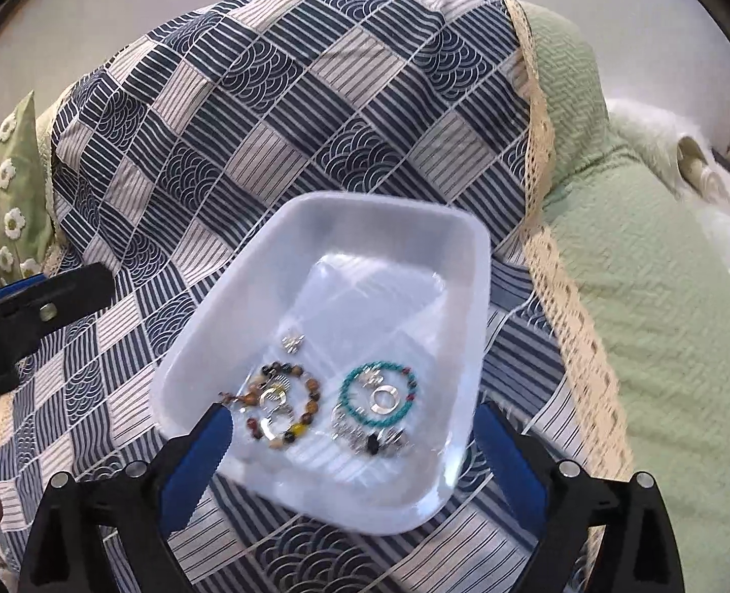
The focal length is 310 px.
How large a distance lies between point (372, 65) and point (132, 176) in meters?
0.33

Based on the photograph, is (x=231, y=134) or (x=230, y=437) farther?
(x=231, y=134)

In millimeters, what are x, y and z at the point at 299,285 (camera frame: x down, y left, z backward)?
(-12, 69, -326)

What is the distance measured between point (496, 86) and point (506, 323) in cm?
24.5

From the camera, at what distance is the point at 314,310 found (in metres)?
0.31

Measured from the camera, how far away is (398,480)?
19.6 centimetres

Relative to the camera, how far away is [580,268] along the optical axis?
0.25 meters

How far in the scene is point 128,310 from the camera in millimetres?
326

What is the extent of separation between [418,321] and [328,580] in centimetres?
23.4

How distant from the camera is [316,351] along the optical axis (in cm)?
27.5

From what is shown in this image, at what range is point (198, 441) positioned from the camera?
7.8cm

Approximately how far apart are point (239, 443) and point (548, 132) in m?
0.40

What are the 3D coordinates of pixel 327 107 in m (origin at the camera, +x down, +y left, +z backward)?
(-0.196, 0.036, -0.280)

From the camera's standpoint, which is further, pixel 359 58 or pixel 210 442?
pixel 359 58

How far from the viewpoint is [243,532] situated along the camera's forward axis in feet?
0.55

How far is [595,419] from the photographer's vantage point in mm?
169

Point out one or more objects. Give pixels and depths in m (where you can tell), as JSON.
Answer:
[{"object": "patchwork quilt", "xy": [261, 145], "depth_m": 0.300}, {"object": "green blanket", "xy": [657, 282]}, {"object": "brown bead bracelet", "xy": [312, 385]}, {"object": "white tray", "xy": [352, 216], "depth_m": 0.330}, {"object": "turquoise bracelet", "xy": [350, 390]}, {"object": "daisy cushion", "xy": [12, 181]}]

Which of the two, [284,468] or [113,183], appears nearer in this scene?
[284,468]
